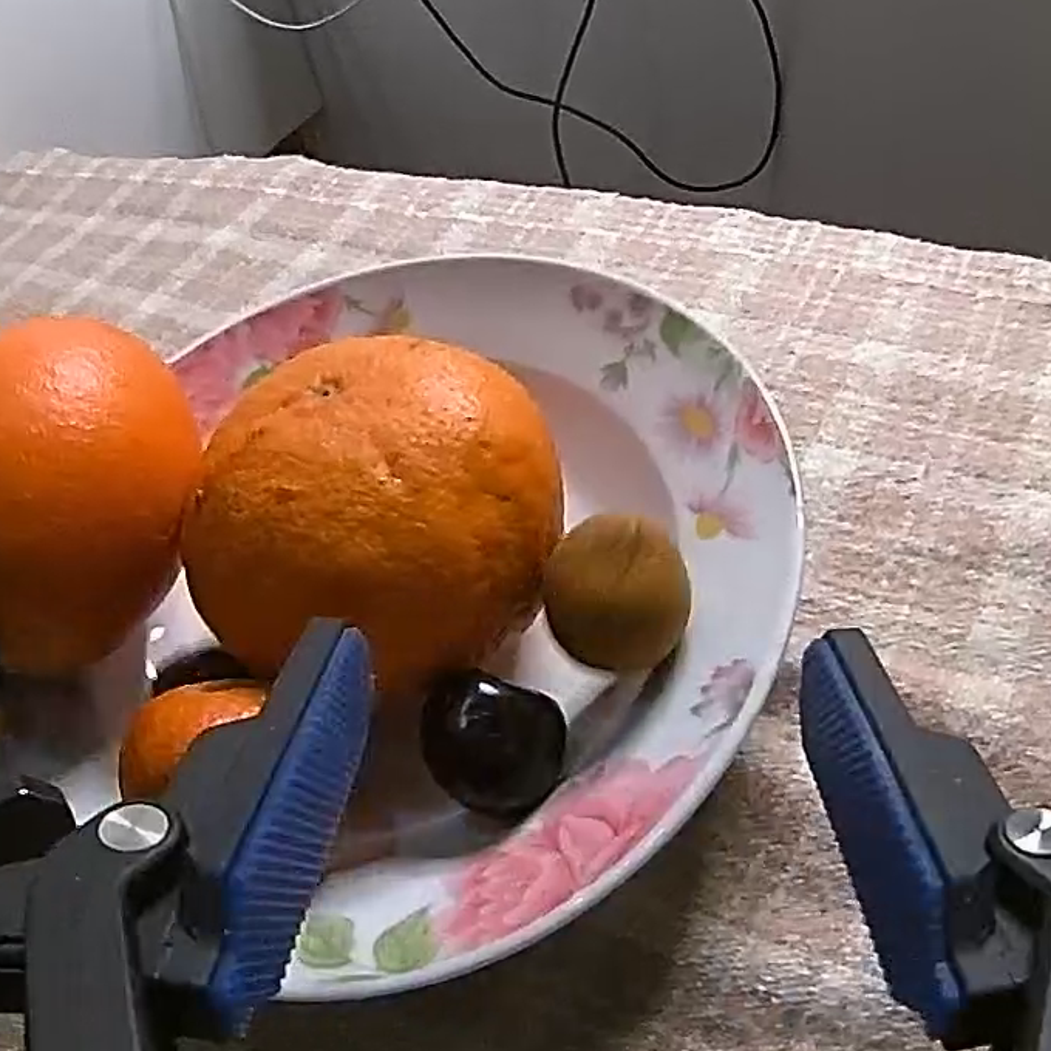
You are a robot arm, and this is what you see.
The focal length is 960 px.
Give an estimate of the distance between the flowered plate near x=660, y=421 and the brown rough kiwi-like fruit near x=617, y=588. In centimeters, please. 5.8
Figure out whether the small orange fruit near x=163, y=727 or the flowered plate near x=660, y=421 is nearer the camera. small orange fruit
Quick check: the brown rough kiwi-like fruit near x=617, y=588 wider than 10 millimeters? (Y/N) Y
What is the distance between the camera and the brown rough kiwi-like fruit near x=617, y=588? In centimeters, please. 15.1
